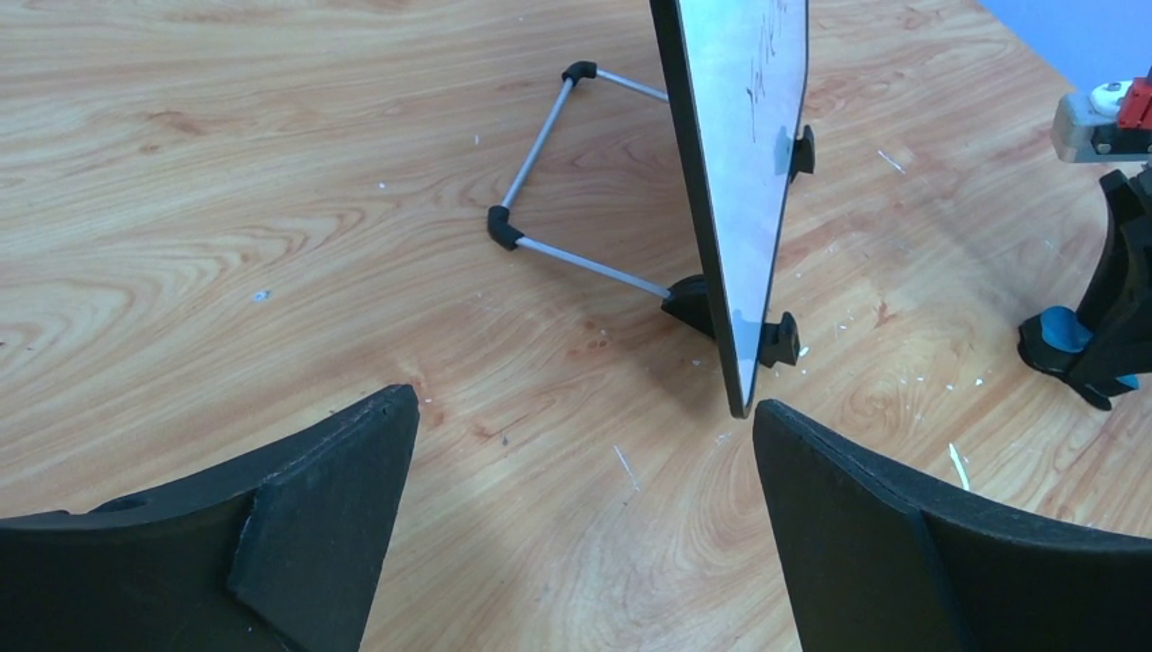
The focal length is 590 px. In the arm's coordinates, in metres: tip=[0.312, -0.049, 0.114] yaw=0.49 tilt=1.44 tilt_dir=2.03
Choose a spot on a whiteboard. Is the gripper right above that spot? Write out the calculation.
Whiteboard: at (713, 34)
Where the gripper would land: (518, 512)
Offset right in the picture ≈ 0.021 m
Offset up in the picture ≈ 0.088 m
Picture right, in the arm's axes = (cos(yaw), sin(yaw)) = (cos(0.49), sin(0.49)) = (0.882, 0.471)
Picture up, in the arm's axes = (-sin(yaw), cos(yaw)) = (-0.471, 0.882)
Move = offset right × picture right + offset up × picture up = 0.021 × (0.882, 0.471) + 0.088 × (-0.471, 0.882) = (-0.023, 0.088) m
Target = tip + move = (0.312, -0.049) + (-0.023, 0.088) = (0.289, 0.039) m
Length of the move = √((-0.023)² + 0.088²) = 0.091 m
Lined up (within 0.02 m)? 0.091 ≥ 0.02, so no
